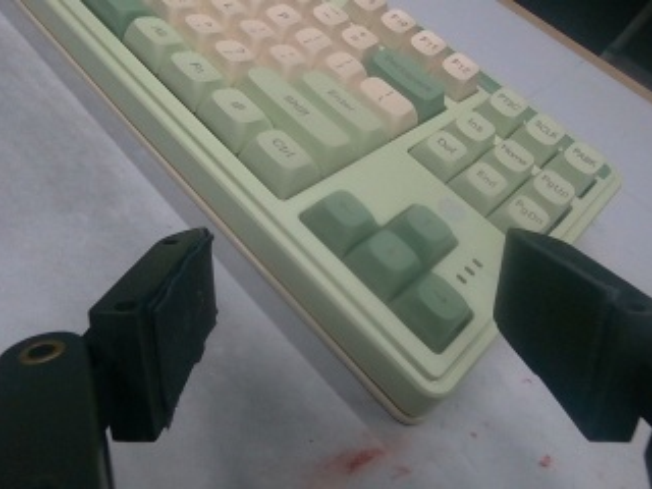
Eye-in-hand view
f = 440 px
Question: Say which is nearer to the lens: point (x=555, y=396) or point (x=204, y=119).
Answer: Point (x=555, y=396).

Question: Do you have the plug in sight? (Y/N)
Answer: N.

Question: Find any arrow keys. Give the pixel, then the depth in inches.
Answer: (x=390, y=253), 5.1 in

